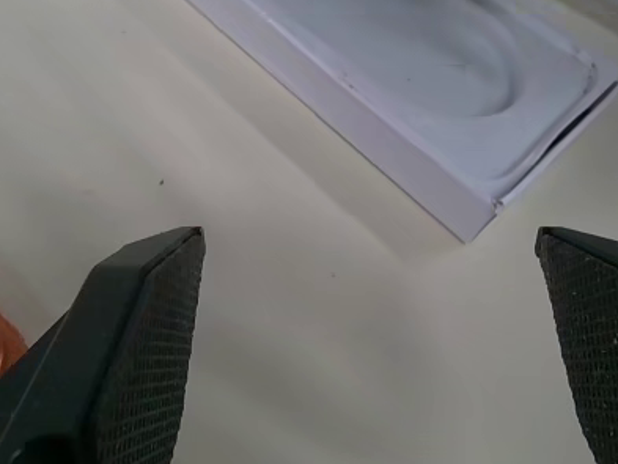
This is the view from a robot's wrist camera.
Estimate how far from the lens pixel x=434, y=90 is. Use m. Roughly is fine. 0.22 metres
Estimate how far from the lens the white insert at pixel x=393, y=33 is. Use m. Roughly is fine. 0.23 metres
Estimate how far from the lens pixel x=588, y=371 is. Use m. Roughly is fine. 0.09 metres
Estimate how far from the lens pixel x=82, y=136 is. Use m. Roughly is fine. 0.18 metres
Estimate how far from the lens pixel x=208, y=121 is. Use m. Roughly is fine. 0.19 metres
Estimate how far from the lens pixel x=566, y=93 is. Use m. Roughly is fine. 0.22 metres
